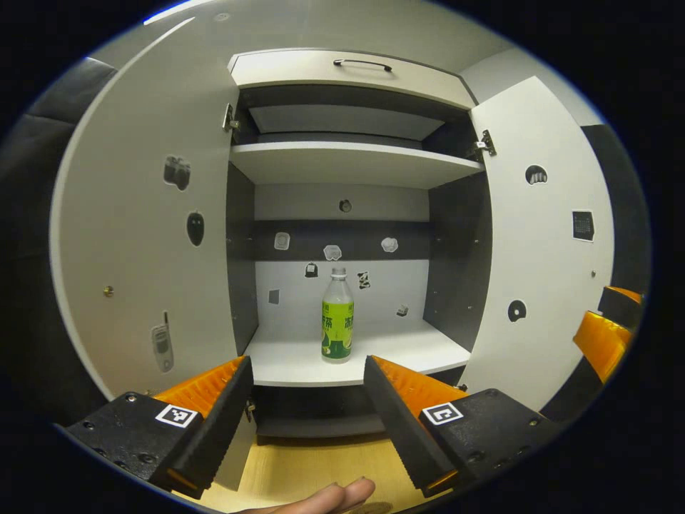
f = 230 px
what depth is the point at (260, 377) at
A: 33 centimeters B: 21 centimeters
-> A
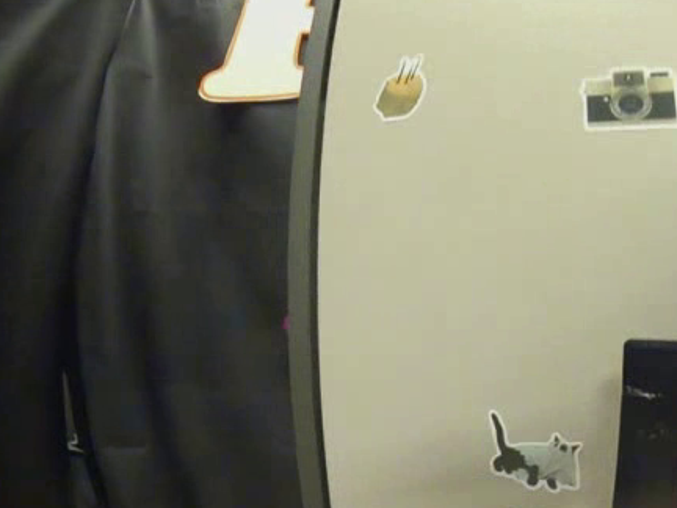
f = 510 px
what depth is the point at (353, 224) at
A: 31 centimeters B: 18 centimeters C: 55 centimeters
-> A
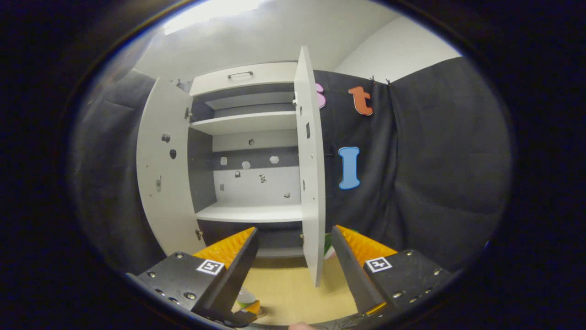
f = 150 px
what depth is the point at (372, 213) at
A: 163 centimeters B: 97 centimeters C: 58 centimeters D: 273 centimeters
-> B
